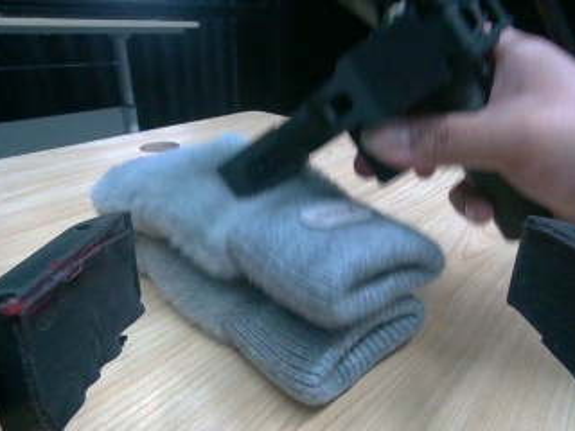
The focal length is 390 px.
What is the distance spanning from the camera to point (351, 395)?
0.17 meters

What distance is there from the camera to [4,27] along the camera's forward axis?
3.243 ft

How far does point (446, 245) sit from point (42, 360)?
11.28 inches

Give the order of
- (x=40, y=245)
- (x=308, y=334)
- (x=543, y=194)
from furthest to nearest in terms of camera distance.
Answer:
(x=40, y=245) > (x=308, y=334) > (x=543, y=194)

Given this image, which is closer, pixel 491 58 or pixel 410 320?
pixel 491 58

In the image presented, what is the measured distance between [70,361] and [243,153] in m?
0.13

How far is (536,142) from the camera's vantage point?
5.32 inches

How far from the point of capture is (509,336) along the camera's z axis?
0.21m

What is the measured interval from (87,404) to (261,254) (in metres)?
0.10

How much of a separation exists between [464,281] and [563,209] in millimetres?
120

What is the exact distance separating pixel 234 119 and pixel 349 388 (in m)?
0.55

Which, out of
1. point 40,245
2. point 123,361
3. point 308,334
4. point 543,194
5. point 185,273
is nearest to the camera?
point 543,194

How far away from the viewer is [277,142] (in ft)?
0.58

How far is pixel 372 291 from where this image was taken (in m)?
0.16

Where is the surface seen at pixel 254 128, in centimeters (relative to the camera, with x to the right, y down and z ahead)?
(-5.1, -13.5, 60.4)

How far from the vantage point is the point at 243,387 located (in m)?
0.18

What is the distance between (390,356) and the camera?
196 mm

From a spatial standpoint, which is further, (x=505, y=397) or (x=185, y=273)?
(x=185, y=273)

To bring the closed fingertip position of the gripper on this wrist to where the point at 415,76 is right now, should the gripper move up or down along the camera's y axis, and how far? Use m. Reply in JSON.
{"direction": "up", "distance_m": 0.058}

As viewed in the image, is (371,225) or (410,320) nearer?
(371,225)

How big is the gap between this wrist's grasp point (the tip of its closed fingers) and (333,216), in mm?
59

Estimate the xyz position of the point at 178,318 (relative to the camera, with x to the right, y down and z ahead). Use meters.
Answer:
(-0.061, 0.058, 0.219)

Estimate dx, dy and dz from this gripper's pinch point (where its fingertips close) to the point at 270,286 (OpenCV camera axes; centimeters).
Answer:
(-1.7, 2.2, 4.8)

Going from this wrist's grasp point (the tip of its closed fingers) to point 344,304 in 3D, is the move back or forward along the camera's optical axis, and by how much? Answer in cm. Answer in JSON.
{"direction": "forward", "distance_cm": 3.5}

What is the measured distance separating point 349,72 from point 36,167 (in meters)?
0.42

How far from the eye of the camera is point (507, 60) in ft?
0.50

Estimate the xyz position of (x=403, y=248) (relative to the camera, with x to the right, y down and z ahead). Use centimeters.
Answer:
(4.8, 1.4, 16.2)
